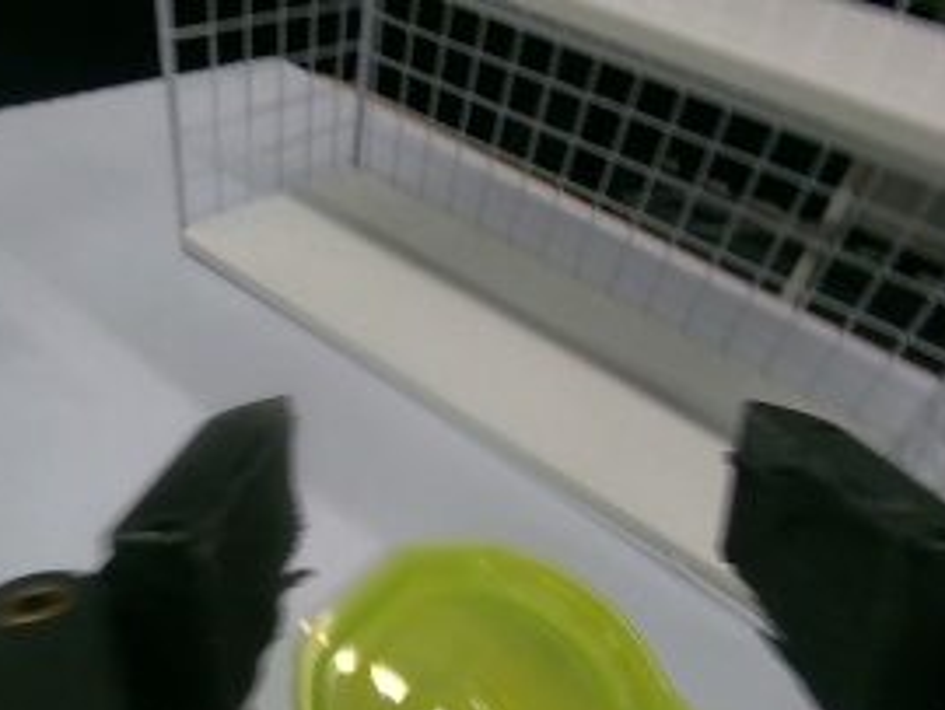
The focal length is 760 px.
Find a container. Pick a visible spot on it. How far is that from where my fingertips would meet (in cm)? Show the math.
Where the fingertips would meet: at (496, 463), depth ≈ 11.2 cm
Container: at (484, 690), depth ≈ 21.6 cm
Forward = object depth - fingertip depth = 21.6 - 11.2 = 10.4 cm
Right of the fingertips ≈ 0.5 cm
Down from the fingertips ≈ 7.1 cm
Distance = √(forward² + right² + down²) = √(10.4² + 0.5² + 7.1²) = 12.6 cm
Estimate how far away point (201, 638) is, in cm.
7.2
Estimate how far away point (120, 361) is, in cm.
37.8
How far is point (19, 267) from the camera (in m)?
0.422
